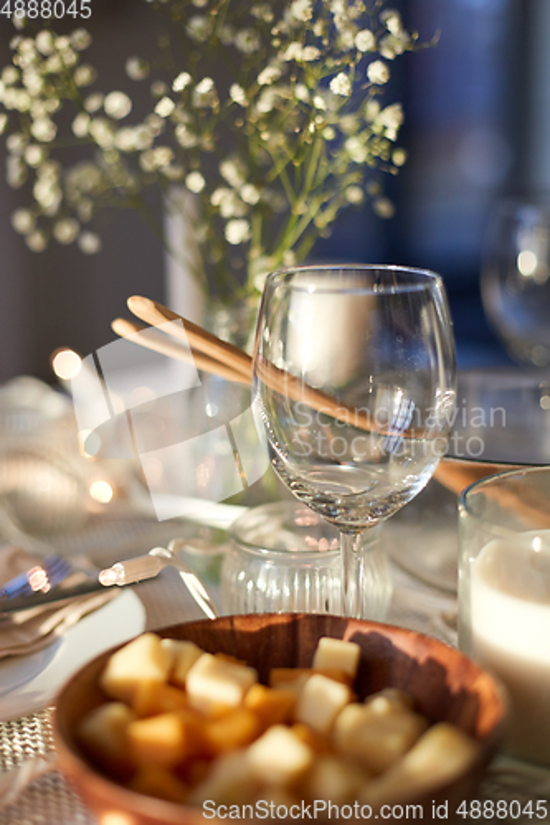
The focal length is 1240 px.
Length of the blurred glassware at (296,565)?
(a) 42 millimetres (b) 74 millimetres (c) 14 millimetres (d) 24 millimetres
(b) 74 millimetres
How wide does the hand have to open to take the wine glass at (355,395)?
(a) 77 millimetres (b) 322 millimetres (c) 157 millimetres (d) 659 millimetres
(a) 77 millimetres
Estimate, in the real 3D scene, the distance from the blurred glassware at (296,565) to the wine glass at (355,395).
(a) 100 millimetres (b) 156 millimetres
(a) 100 millimetres
